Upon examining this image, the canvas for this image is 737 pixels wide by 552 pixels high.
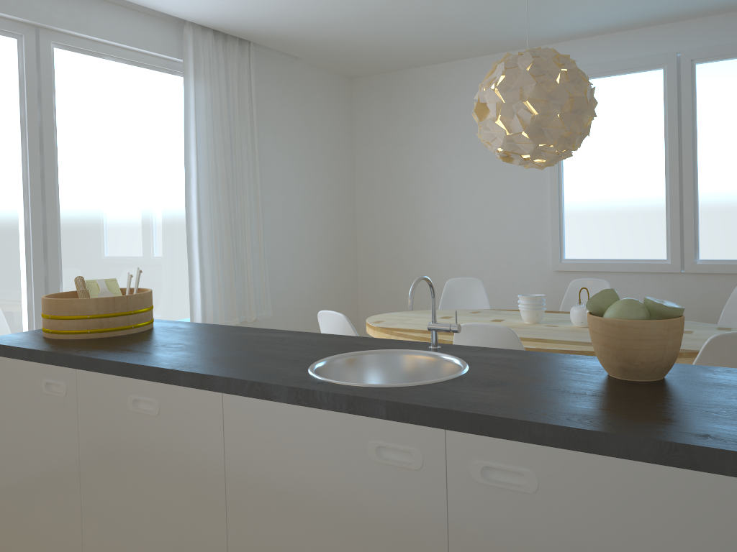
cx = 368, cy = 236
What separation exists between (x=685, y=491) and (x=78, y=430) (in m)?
1.63

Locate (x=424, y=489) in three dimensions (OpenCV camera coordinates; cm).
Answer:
(11, 50, 127)

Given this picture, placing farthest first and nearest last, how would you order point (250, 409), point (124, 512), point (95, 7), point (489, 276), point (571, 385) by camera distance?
point (489, 276)
point (95, 7)
point (124, 512)
point (250, 409)
point (571, 385)

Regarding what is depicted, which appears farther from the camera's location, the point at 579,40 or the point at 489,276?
the point at 489,276

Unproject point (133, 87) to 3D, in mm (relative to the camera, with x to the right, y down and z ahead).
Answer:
(-1514, -958, 4103)

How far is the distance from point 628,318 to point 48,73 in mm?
3417

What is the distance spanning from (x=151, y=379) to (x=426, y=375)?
740 mm

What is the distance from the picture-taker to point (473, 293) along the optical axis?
463cm

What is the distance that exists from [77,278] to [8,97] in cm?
154

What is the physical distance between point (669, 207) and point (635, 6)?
1433mm

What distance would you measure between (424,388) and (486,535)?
1.04ft

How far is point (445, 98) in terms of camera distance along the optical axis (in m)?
5.57

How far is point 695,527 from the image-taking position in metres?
1.01

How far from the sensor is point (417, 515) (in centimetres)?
128

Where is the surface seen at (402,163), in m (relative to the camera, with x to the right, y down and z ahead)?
(0.31, -0.66, 5.82)

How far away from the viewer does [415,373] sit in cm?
177

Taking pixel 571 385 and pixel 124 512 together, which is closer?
pixel 571 385

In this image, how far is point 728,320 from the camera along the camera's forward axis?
12.5 ft

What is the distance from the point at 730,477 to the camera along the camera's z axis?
980mm

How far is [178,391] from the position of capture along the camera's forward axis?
1643 millimetres

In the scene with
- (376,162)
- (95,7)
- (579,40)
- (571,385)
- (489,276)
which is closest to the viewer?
(571,385)

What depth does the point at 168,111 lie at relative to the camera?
433cm

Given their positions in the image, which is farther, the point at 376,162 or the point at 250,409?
the point at 376,162
